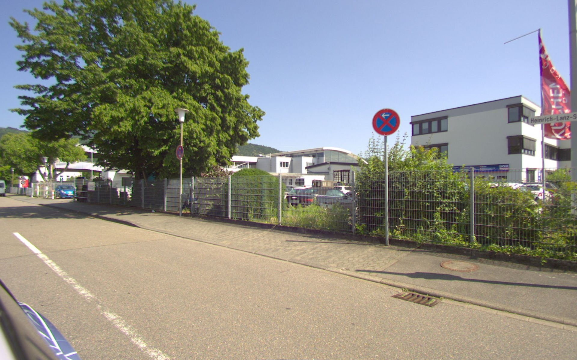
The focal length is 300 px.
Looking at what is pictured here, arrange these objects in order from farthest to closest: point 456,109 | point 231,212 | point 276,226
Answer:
1. point 456,109
2. point 231,212
3. point 276,226

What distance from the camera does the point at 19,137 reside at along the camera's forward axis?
195 ft

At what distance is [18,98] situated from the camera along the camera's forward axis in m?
15.3

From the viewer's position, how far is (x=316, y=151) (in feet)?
250

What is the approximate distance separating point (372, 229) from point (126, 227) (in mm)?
9058

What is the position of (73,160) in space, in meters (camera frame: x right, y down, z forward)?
(-31.85, -2.70, 45.36)

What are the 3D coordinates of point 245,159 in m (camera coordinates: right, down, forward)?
(-10.06, -4.87, 77.66)

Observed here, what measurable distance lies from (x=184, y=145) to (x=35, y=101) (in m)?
6.79

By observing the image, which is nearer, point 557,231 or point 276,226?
point 557,231

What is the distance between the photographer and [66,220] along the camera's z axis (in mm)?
13326

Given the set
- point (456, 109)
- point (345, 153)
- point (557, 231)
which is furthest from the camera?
point (345, 153)

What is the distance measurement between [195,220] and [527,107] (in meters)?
39.1

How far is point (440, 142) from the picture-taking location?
3958cm

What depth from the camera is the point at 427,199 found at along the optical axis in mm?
6768

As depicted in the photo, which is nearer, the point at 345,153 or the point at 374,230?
the point at 374,230

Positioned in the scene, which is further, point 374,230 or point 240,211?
point 240,211

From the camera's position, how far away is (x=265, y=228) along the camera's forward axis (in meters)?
9.20

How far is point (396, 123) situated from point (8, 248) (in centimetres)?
939

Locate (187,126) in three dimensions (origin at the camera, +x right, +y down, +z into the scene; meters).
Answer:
(-4.43, -2.34, 13.78)

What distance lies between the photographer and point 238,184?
1094cm

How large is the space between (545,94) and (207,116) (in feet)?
47.6

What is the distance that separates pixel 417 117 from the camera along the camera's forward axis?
138ft

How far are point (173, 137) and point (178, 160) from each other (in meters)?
2.10
